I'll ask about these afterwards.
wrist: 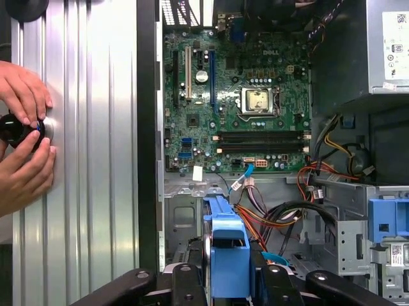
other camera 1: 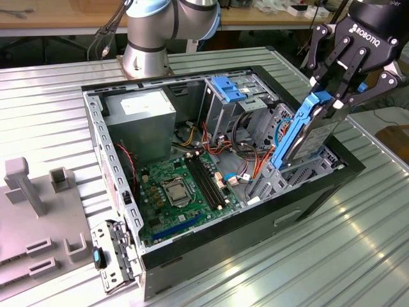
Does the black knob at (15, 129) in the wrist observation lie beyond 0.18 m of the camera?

Yes

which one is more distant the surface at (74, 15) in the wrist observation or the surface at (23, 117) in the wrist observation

The surface at (74, 15) in the wrist observation

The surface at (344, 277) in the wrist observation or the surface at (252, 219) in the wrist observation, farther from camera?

The surface at (252, 219) in the wrist observation

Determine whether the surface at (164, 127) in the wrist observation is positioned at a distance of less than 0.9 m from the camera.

Yes

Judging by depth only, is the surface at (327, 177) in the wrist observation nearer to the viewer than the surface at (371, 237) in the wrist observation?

No

